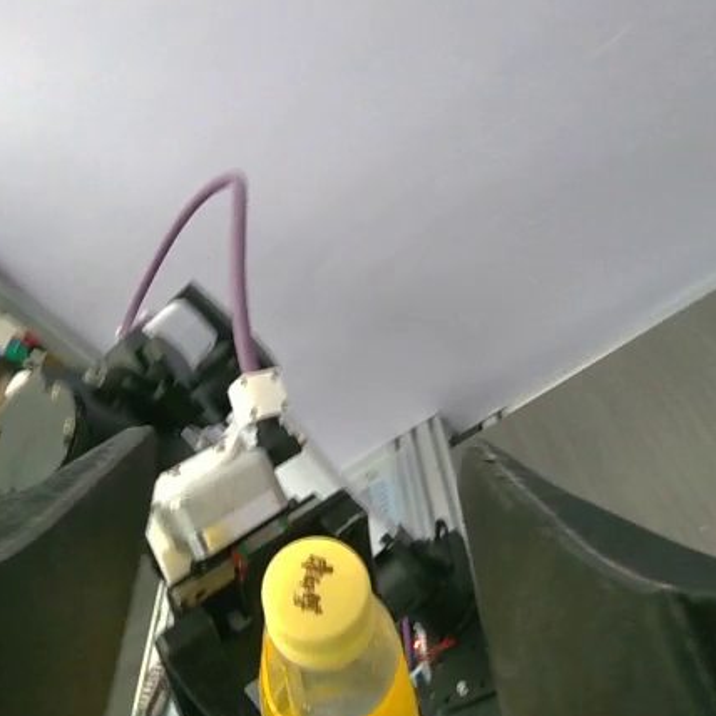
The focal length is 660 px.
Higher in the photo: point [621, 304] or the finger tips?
In the photo, point [621, 304] appears higher than the finger tips.
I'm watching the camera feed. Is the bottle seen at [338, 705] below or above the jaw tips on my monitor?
In the picture, the bottle seen at [338, 705] is below the jaw tips.
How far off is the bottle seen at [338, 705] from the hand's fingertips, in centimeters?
About 9.0 centimeters from the bottle seen at [338, 705].
